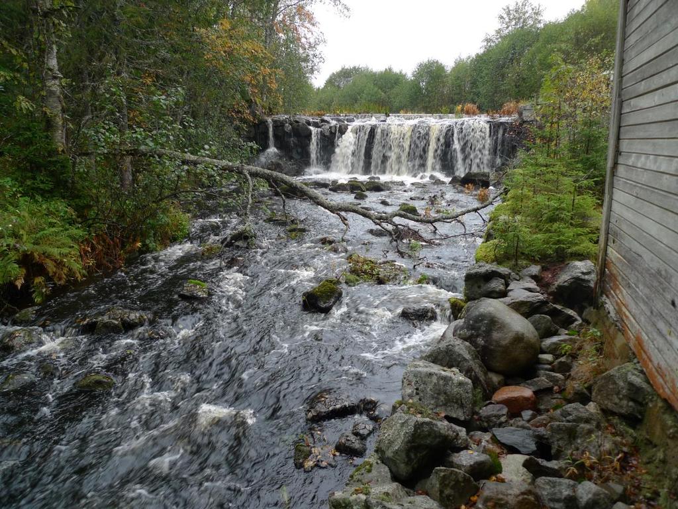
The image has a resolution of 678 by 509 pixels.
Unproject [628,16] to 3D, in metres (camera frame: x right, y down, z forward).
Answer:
(3.75, -3.08, 5.09)

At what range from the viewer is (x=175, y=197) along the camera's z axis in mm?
12625

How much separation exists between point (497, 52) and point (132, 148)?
41.7 m

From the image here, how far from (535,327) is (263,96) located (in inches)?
1051

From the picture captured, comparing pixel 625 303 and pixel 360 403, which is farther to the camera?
pixel 360 403

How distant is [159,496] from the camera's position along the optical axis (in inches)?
176

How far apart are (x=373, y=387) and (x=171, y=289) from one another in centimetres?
585

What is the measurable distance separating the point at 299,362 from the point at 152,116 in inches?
335

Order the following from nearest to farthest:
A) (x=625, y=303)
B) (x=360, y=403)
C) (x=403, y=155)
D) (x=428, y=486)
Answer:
(x=428, y=486), (x=625, y=303), (x=360, y=403), (x=403, y=155)

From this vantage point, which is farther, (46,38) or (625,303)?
(46,38)

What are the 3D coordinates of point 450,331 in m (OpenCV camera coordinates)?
(1.83, 1.26, 6.45)

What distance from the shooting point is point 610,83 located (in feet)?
39.1

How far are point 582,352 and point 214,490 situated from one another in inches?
191

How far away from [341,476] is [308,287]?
574 centimetres

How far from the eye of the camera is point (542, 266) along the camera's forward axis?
7770mm

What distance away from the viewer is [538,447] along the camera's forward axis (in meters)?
3.89

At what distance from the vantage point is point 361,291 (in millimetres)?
9648

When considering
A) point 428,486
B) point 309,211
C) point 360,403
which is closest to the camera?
point 428,486

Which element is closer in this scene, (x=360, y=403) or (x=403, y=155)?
(x=360, y=403)

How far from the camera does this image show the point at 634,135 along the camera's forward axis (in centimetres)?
460

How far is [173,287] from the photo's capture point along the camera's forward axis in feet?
31.5

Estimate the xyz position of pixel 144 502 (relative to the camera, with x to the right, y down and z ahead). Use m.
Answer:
(-2.18, 2.77, 4.39)

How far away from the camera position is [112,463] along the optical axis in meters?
4.89
